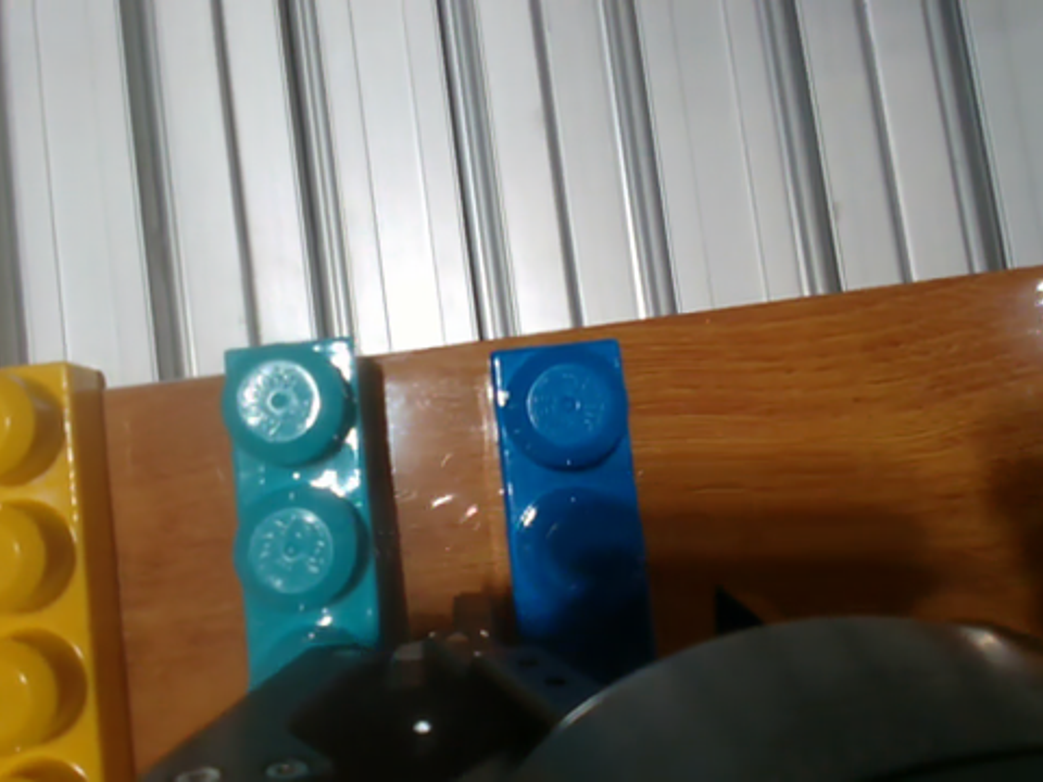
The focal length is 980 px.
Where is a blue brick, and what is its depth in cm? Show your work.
Pixel: (574, 535)
Edges: (507, 520), (637, 507)
Apparent span = sqrt((637 - 507)**2 + (520 - 507)**2) = 131 px
True span ~ 3.0 cm
Distance from the camera = focal length * true span / apparent span = 980 * 3.0 / 131 = 22.4 cm
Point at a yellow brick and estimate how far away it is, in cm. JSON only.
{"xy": [16, 422], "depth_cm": 23.2}
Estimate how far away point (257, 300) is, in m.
0.275
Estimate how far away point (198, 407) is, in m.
0.269
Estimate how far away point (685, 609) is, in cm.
26.1
